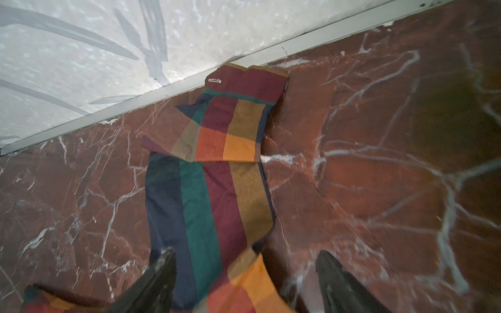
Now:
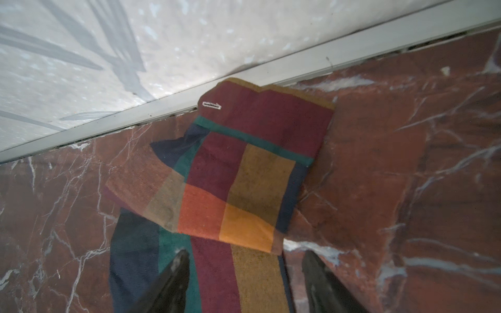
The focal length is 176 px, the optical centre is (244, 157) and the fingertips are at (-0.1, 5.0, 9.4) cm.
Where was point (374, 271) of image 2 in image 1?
[311, 163]
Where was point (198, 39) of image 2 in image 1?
[205, 38]
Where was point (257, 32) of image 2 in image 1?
[243, 34]
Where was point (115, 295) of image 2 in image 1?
[151, 212]
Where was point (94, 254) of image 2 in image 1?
[126, 197]
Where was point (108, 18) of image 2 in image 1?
[152, 24]
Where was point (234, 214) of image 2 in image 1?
[231, 140]
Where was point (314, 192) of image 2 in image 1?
[278, 126]
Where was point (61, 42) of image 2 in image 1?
[117, 39]
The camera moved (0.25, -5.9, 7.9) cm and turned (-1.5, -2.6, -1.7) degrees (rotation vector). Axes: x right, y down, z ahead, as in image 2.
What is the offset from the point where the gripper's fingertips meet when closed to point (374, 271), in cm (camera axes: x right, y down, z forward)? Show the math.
In image 1: (311, 163)
Lens distortion: small
Corrected for the turn = (311, 163) rotated by (1.5, 2.6, 1.7) degrees = (320, 161)
Disparity in y = 161 - 271 = -110 px
Pixels from centre = 161 - 157 = 4 px
Depth = (focal length · move down - pixels from centre · move ahead) / disparity = (176 · (-5.9) - 4 · 7.9) / (-110) = (-1038.4 - 31.6) / (-110) = -1070 / (-110) = 9.7 cm
Right of the camera ≈ 7.2 cm
Down from the camera ≈ 5.9 cm
From the fingertips = (right, down, depth) - fingertips = (7.2, 5.9, 9.7) - (-0.1, 5.0, 9.4) = (7.3, 0.9, 0.3) cm
Is that point where the fingertips would close? no
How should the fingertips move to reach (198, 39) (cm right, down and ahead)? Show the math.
In image 1: (205, 38)
Lens distortion: small
Corrected for the turn = (205, 38) rotated by (1.5, 2.6, 1.7) degrees = (216, 31)
Disparity in x = 216 - 198 = 18 px
Pixels from centre = 216 - 244 = -28 px
Depth = (focal length · move right - pixels from centre · move ahead) / disparity = (176 · 0.25 - (-28) · 7.9) / 18 = (44 - (-221.2)) / 18 = 265.2 / 18 = 14.7 cm
Right of the camera ≈ -3.8 cm
Down from the camera ≈ -9.2 cm
From the fingertips = (right, down, depth) - fingertips = (-3.8, -9.2, 14.7) - (-0.1, 5.0, 9.4) = (-3.7, -14.2, 5.3) cm
Is that point where the fingertips would close? no
